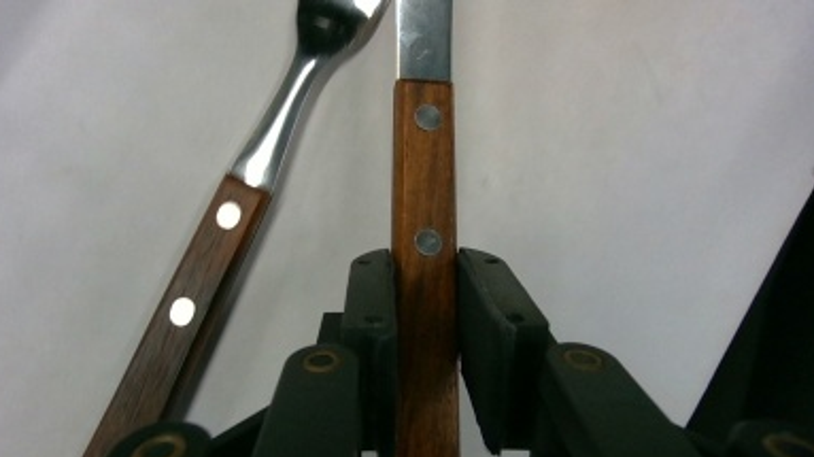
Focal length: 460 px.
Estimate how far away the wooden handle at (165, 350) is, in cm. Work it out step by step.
Physical size ≈ 1.5 cm
Edge pixels: (143, 340), (196, 366)
Apparent size = sqrt((196 - 143)^2 + (366 - 340)^2) = 59 px
Depth = focal length * physical size / apparent size = 460 * 1.5 / 59 = 11.7 cm
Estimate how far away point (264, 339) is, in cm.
12.5
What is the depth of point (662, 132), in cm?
14.1
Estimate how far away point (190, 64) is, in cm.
13.0
